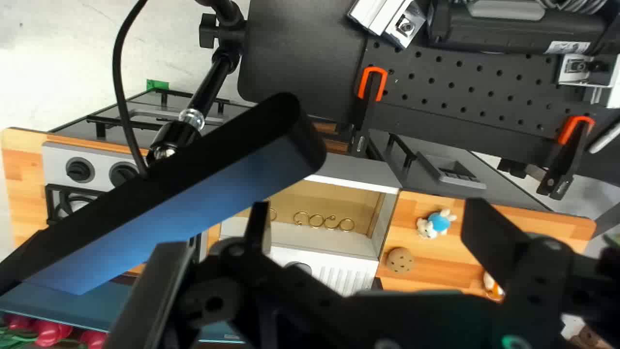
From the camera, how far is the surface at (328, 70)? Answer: 436 mm
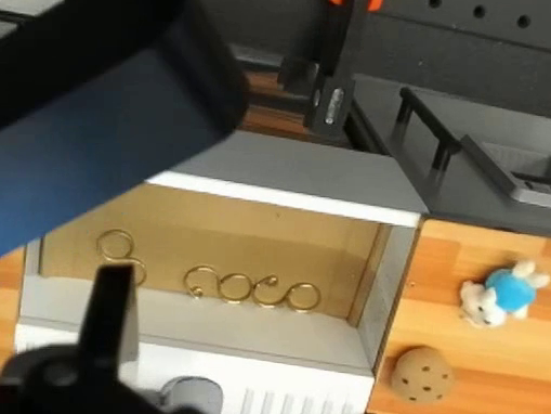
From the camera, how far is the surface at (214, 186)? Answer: 673 mm
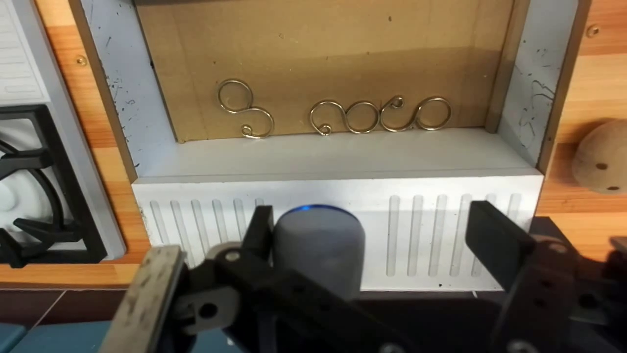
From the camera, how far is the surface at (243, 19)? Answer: 340 mm
